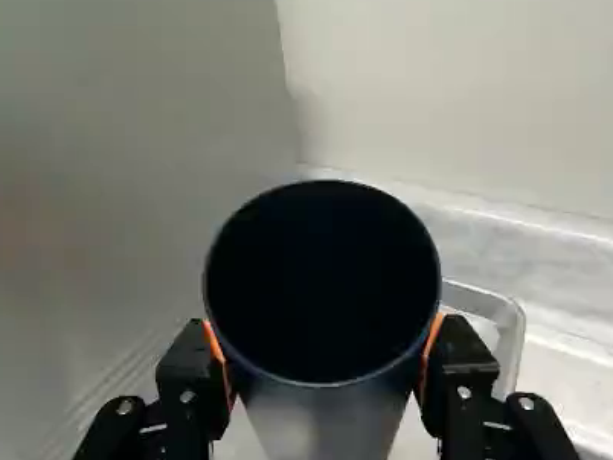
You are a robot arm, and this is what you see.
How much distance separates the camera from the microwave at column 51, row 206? 0.188 m from the camera.
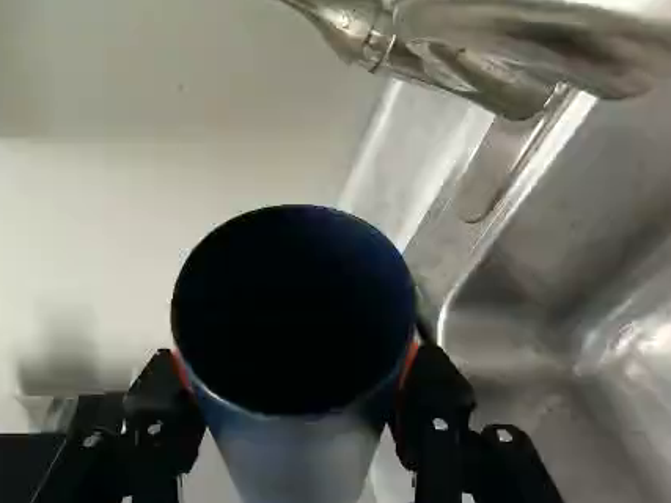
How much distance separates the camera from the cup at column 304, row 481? 0.113 m from the camera.
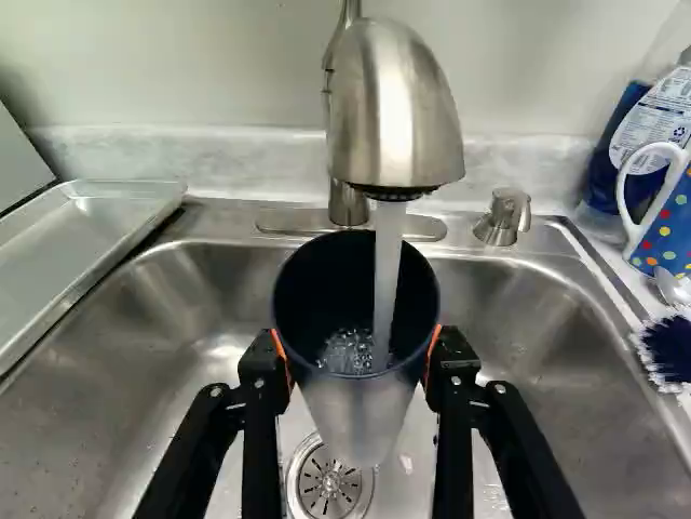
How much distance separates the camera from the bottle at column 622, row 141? 0.289 m from the camera.
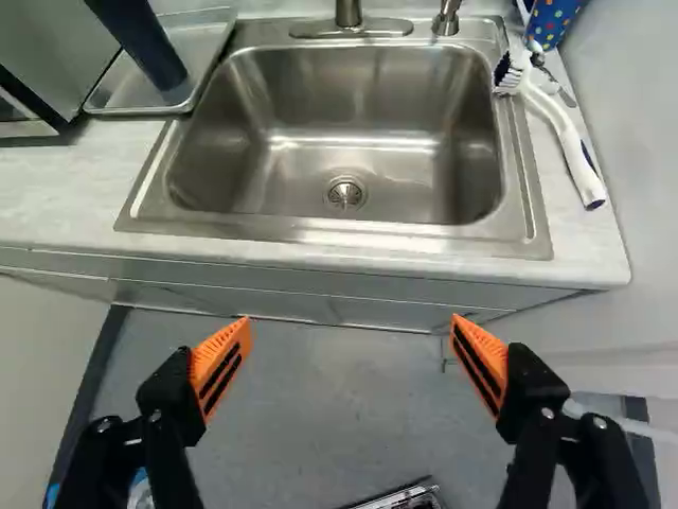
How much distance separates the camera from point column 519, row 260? 0.325 m from the camera.
